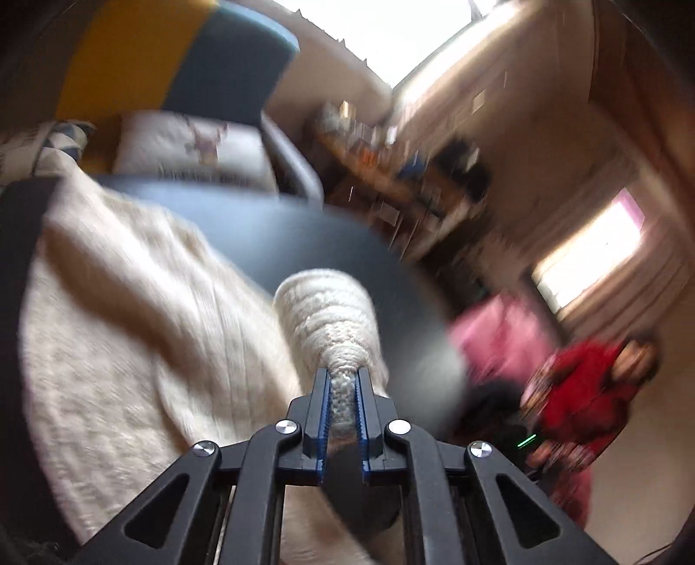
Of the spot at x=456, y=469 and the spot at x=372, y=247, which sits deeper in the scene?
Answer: spot at x=372, y=247
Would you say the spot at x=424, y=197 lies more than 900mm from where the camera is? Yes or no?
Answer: yes
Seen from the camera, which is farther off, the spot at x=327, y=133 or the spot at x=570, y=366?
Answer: spot at x=327, y=133
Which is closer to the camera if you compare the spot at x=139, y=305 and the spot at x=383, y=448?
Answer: spot at x=383, y=448
